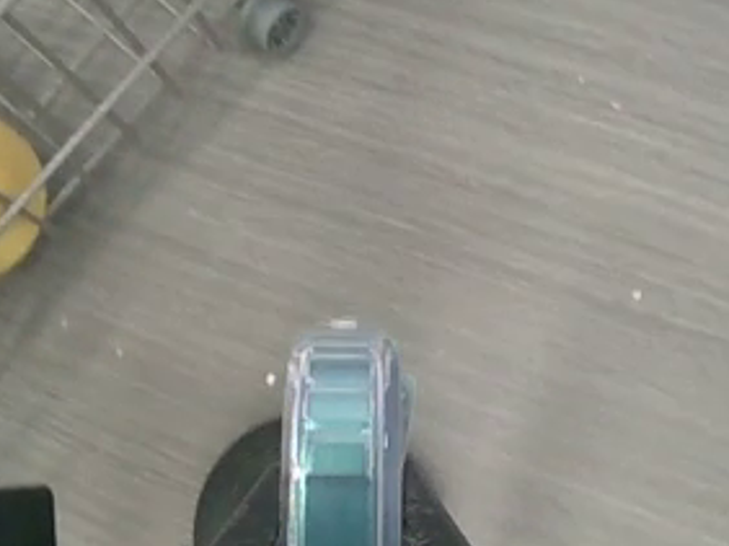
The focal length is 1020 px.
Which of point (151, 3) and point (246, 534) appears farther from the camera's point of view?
point (151, 3)

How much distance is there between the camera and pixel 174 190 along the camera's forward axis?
0.518 metres

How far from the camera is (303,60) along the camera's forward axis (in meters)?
0.522

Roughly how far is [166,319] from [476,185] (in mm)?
164

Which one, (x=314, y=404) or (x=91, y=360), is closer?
(x=314, y=404)

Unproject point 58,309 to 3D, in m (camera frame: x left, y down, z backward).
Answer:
(0.156, 0.019, -0.514)

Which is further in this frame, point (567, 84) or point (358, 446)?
point (567, 84)

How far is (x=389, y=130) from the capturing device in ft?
1.646

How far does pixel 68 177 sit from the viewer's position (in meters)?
0.533

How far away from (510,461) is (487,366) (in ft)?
0.147

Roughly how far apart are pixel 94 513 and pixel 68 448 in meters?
0.035

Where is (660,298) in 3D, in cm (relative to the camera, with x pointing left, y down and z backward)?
(-13.2, 1.2, -45.1)

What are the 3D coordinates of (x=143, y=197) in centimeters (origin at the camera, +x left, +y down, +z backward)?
(11.2, -3.7, -52.1)

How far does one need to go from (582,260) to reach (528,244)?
2.6 cm

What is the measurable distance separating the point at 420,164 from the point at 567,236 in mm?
79

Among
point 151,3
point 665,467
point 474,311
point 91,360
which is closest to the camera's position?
point 665,467

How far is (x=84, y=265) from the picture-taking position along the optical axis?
0.518 meters

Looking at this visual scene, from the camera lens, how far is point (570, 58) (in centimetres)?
49.1

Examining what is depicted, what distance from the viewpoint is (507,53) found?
499mm

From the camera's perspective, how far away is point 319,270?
1.606 ft

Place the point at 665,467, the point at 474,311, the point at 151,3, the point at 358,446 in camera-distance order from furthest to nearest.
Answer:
the point at 151,3, the point at 474,311, the point at 665,467, the point at 358,446

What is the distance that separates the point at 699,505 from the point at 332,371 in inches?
14.51

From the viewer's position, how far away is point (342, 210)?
1.625 ft
